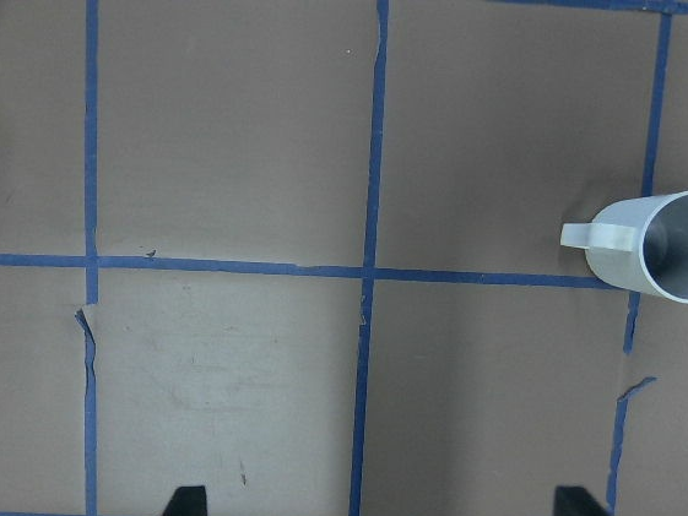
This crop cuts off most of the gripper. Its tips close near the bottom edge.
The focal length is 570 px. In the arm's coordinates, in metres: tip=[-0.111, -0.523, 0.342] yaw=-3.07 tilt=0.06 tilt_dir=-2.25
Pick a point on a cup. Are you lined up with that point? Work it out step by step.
Cup: at (654, 245)
Spot straight below the gripper: (334, 333)
Offset right in the picture ≈ 0.284 m
Offset up in the picture ≈ 0.073 m
Picture right, in the arm's axes = (cos(yaw), sin(yaw)) = (cos(-3.07), sin(-3.07)) = (-0.997, -0.072)
Picture up, in the arm's axes = (-sin(yaw), cos(yaw)) = (0.072, -0.997)
Move = offset right * picture right + offset up * picture up = 0.284 * (-0.997, -0.072) + 0.073 * (0.072, -0.997) = (-0.278, -0.093) m
Goal = tip + move = (-0.111, -0.523) + (-0.278, -0.093) = (-0.389, -0.616) m
Distance to move = sqrt((-0.278)^2 + (-0.093)^2) = 0.293 m
Lined up (within 0.02 m)? 0.293 >= 0.02, so no
